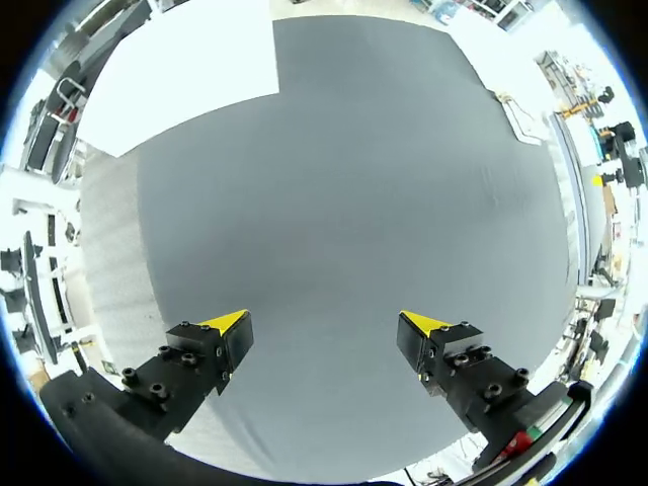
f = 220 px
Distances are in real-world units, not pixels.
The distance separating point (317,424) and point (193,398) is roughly 38.9 cm.
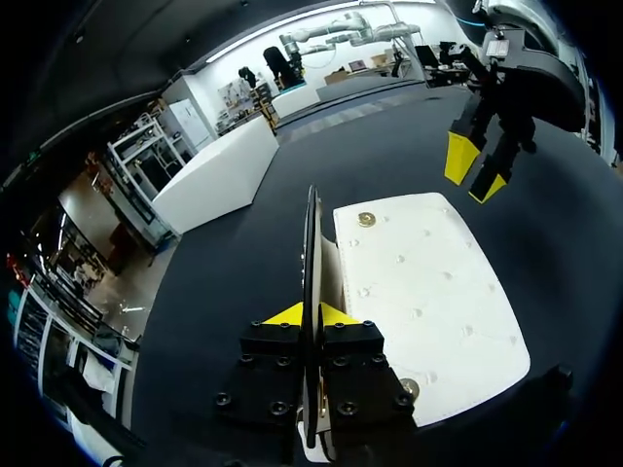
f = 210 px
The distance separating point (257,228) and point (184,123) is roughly 458.6 cm.
